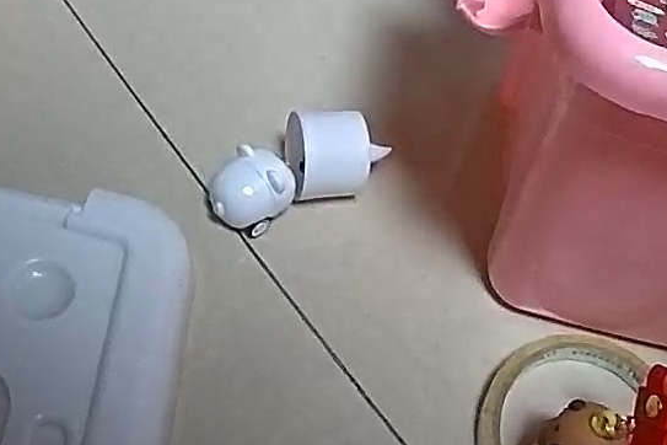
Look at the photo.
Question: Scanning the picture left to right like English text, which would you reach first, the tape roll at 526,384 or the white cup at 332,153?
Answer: The white cup

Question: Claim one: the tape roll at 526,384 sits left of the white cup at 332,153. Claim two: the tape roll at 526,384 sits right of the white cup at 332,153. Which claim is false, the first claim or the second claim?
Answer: The first claim

